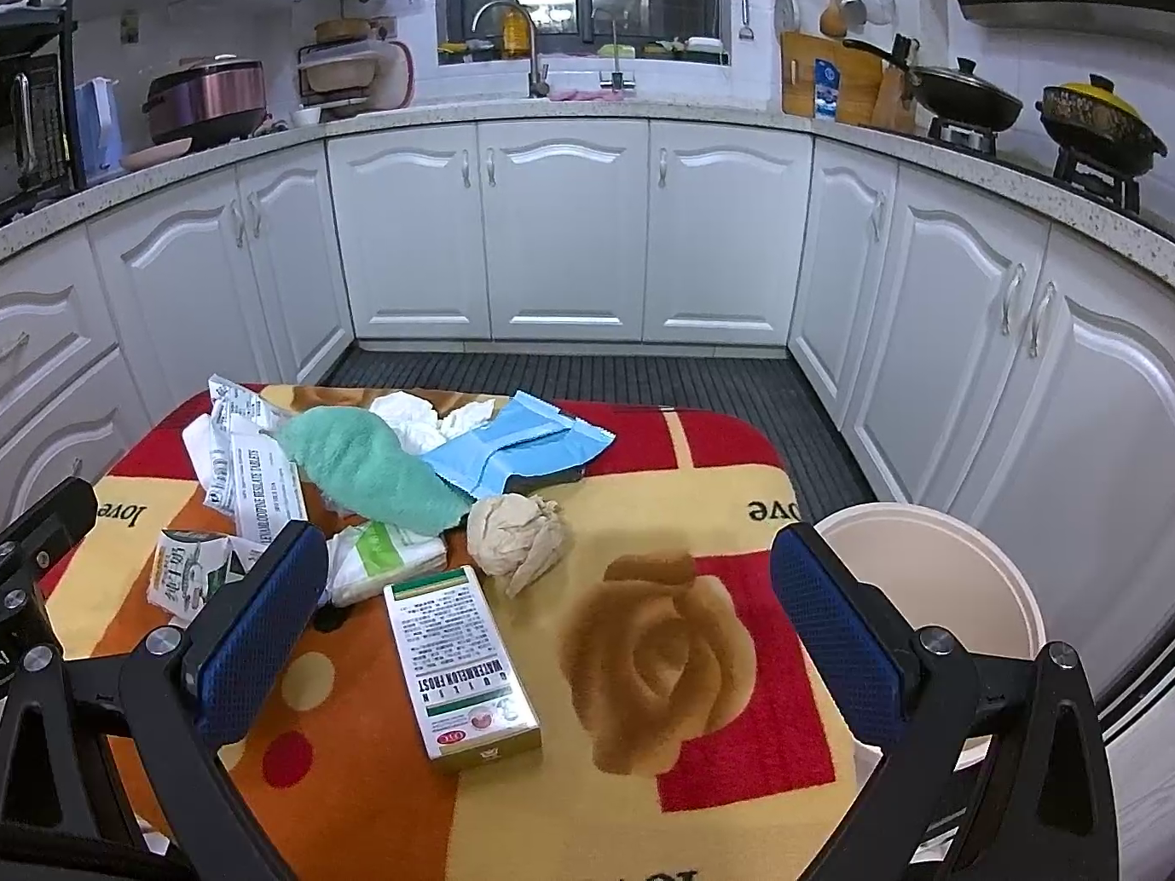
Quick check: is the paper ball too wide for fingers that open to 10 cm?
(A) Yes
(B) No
(B)
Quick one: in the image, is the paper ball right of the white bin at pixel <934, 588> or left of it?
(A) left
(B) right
(A)
